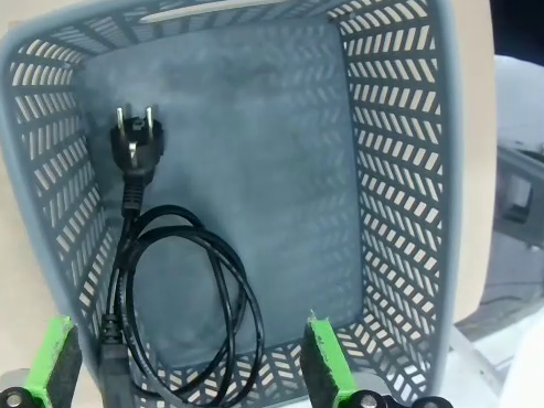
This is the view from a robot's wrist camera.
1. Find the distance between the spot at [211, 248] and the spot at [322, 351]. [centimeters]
About 19 centimeters.
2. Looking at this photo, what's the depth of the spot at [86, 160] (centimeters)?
Close to 26 centimeters.
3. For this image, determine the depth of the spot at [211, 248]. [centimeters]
Roughly 29 centimeters from the viewpoint.
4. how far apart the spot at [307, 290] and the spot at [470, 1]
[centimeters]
Straight line: 31 centimeters.
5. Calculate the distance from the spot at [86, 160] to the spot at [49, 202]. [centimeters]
~9 centimeters
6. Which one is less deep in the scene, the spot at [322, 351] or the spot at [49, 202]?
The spot at [322, 351] is nearer the lens.
